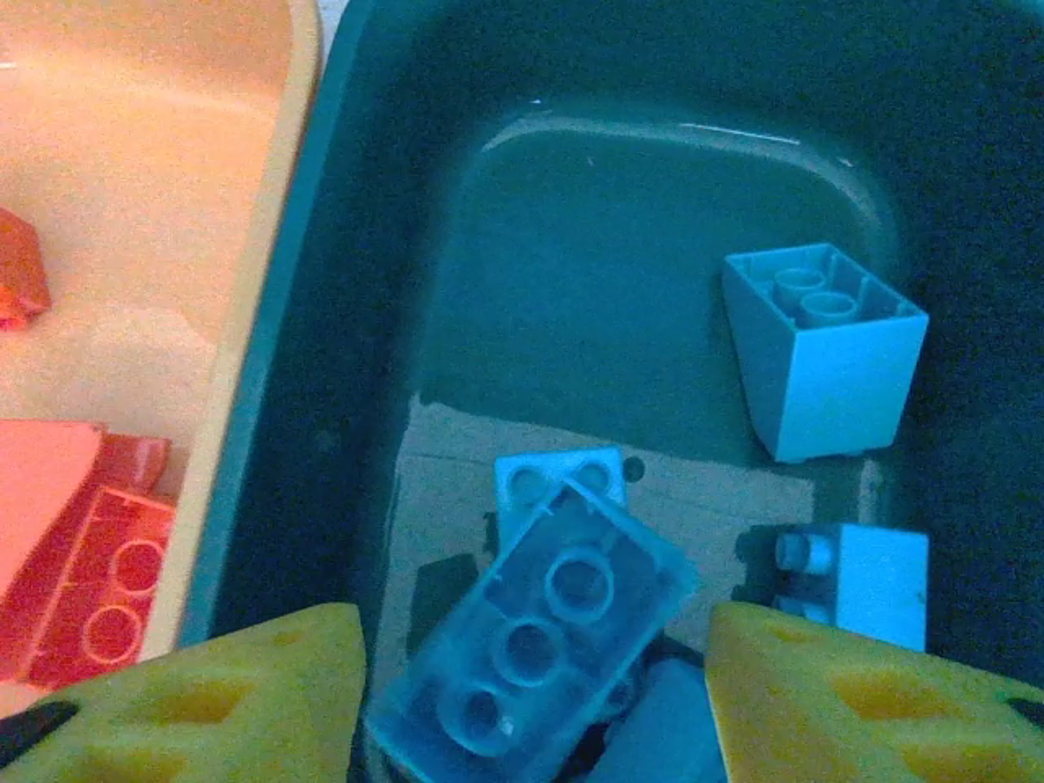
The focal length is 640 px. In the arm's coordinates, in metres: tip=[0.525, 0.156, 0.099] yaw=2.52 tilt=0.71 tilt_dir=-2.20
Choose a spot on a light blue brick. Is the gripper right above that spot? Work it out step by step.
Light blue brick: pixel (547, 627)
Spot straight below the gripper: (532, 614)
Error right in the picture ~ 0.003 m
Error up in the picture ~ -0.003 m
Picture right, in the arm's axes = (cos(yaw), sin(yaw)) = (cos(2.52), sin(2.52)) = (-0.813, 0.582)
Picture up, in the arm's axes = (-sin(yaw), cos(yaw)) = (-0.582, -0.813)
Move = error right * picture right + error up * picture up = 0.003 * (-0.813, 0.582) + (-0.003) * (-0.582, -0.813) = (-0.001, 0.004) m
Goal = tip + move = (0.525, 0.156) + (-0.001, 0.004) = (0.524, 0.160) m
Length of the move = sqrt((-0.001)**2 + 0.004**2) = 0.004 m
Lined up (within 0.02 m)? 0.004 < 0.02, so yes
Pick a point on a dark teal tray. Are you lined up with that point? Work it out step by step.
Dark teal tray: pixel (376, 247)
Spot straight below the gripper: (532, 614)
Error right in the picture ~ -0.039 m
Error up in the picture ~ 0.087 m
Picture right, in the arm's axes = (cos(yaw), sin(yaw)) = (cos(2.52), sin(2.52)) = (-0.813, 0.582)
Picture up, in the arm's axes = (-sin(yaw), cos(yaw)) = (-0.582, -0.813)
Move = error right * picture right + error up * picture up = -0.039 * (-0.813, 0.582) + 0.087 * (-0.582, -0.813) = (-0.019, -0.093) m
Goal = tip + move = (0.525, 0.156) + (-0.019, -0.093) = (0.506, 0.063) m
Length of the move = sqrt((-0.019)**2 + (-0.093)**2) = 0.095 m
Lined up (within 0.02 m)? 0.095 >= 0.02, so no
